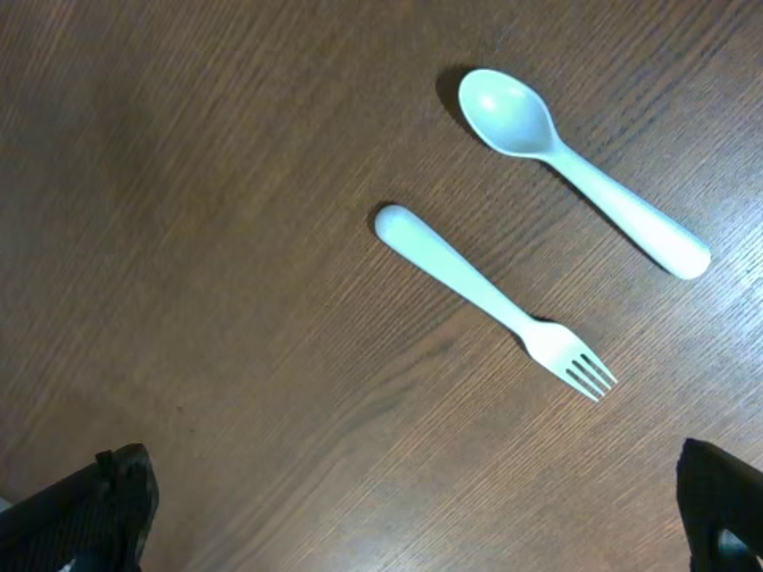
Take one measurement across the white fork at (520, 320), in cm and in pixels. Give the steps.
Physical size ≈ 16.6 cm
Edges: (379, 215), (609, 387)
Size in pixels = √((609 - 379)² + (387 - 215)²) = 287 px
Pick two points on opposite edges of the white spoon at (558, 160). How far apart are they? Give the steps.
Physical size ≈ 15.8 cm
Edges: (466, 78), (692, 279)
Size in pixels = √((692 - 466)² + (279 - 78)²) = 302 px
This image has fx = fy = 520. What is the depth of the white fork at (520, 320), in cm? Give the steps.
Distance from the camera = focal length · physical size / size in pixels = 520 · 16.6 / 287 = 30.1 cm
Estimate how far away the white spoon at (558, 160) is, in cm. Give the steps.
Distance from the camera = focal length · physical size / size in pixels = 520 · 15.8 / 302 = 27.2 cm
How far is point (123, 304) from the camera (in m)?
0.32
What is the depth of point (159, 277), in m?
0.31
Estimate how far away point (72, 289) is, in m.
0.32
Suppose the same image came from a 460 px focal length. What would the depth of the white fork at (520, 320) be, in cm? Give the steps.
Distance from the camera = focal length · physical size / size in pixels = 460 · 16.6 / 287 = 26.6 cm
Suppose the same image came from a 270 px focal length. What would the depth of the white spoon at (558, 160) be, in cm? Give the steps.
Distance from the camera = focal length · physical size / size in pixels = 270 · 15.8 / 302 = 14.1 cm
